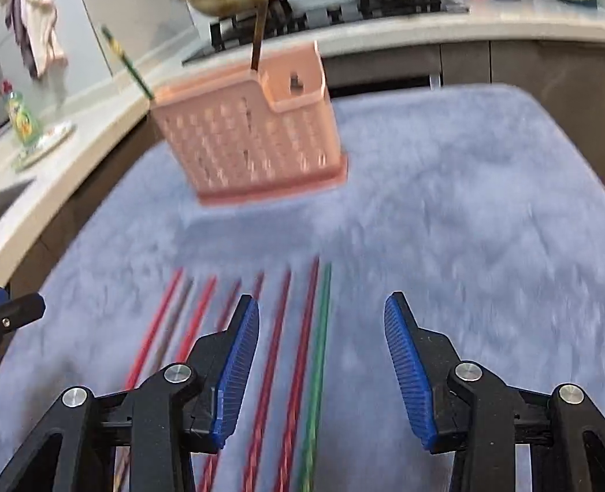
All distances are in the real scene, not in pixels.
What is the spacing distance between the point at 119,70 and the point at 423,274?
37.47 inches

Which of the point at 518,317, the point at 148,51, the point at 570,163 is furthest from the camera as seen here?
the point at 148,51

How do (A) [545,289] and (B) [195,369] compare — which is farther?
(A) [545,289]

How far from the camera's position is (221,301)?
1.021 feet

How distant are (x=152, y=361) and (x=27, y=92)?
1.11 metres

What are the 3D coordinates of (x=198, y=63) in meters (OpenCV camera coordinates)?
(-0.275, -0.464, 0.812)

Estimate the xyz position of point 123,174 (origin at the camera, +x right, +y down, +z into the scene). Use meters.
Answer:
(-0.381, -0.143, 0.684)

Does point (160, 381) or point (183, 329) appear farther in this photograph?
point (183, 329)

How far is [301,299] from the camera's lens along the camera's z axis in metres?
0.29

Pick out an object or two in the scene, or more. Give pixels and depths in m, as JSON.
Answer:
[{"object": "holder", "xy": [255, 134], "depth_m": 0.345}, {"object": "green chopstick", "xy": [316, 383], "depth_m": 0.233}]

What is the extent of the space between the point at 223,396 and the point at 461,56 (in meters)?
0.82

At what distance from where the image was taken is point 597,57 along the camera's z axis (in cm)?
55.4

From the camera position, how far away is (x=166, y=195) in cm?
48.0

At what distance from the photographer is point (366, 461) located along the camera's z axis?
18.6cm

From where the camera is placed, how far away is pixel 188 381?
77 millimetres

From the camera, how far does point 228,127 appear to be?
33.8 cm

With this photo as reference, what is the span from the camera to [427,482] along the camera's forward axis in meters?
0.16

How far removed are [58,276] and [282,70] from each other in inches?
15.89
